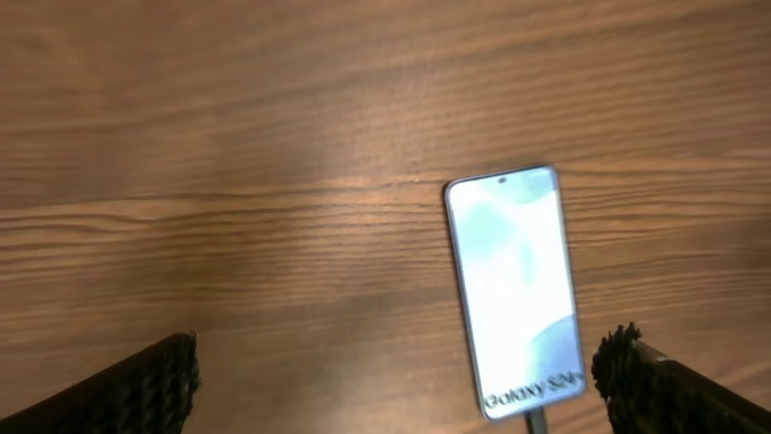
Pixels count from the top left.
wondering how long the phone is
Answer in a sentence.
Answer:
Taking its longest dimension, the phone measures about 0.16m.
